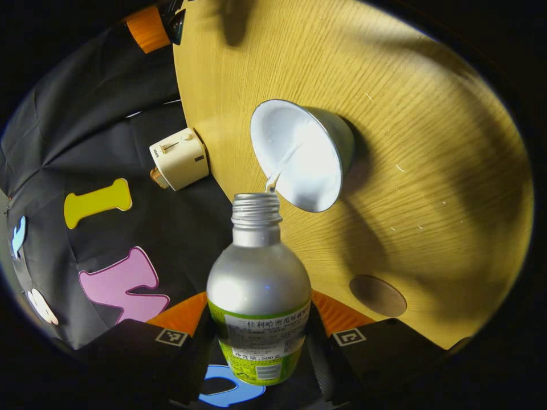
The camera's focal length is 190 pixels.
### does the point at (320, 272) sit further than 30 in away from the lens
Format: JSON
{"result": false}

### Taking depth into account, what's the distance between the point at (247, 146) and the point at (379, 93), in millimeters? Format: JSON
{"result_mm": 247}

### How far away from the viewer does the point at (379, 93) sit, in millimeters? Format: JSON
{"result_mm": 78}

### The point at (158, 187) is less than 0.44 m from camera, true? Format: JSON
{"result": false}

